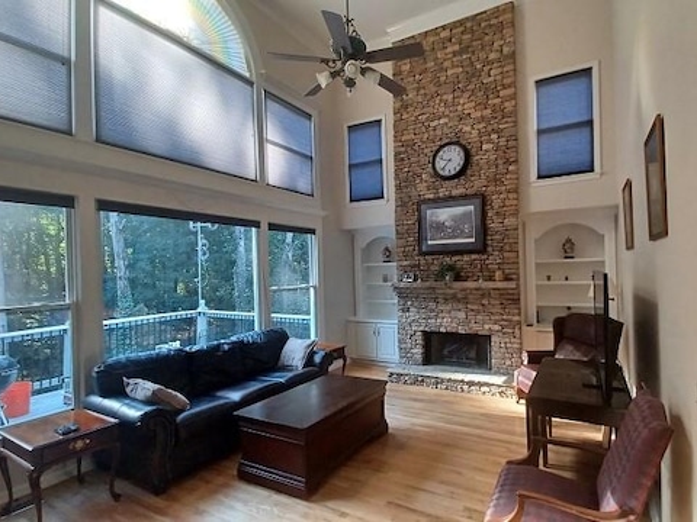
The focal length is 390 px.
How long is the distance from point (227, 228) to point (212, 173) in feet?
2.45

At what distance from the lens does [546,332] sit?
513 centimetres

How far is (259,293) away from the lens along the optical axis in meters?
5.43

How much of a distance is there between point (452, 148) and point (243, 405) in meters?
4.41

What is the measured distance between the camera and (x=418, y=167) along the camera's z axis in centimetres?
599

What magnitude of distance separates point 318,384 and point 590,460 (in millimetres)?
2450

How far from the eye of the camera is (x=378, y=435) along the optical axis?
3675 millimetres

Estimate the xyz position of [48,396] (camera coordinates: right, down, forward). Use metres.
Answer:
(-2.41, 1.11, 3.49)

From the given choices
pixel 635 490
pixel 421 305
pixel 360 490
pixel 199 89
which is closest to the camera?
pixel 635 490

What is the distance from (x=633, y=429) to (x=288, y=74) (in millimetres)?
5926

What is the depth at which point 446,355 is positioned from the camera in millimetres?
5934

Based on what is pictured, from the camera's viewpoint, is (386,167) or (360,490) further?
(386,167)

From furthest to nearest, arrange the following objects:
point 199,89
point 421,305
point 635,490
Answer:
point 421,305
point 199,89
point 635,490

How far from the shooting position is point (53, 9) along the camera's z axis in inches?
139

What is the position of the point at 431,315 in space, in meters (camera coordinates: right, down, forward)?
(1.31, 0.84, 5.87)

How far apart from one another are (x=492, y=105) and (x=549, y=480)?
4899mm

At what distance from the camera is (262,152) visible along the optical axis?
17.9ft

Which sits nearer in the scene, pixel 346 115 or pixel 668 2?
pixel 668 2

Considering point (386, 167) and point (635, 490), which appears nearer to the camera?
point (635, 490)

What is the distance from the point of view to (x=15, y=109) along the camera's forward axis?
3260 mm

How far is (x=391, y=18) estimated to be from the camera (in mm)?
5770

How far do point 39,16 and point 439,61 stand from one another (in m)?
4.63

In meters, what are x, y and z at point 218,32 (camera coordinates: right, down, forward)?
(-1.60, -2.88, 5.12)
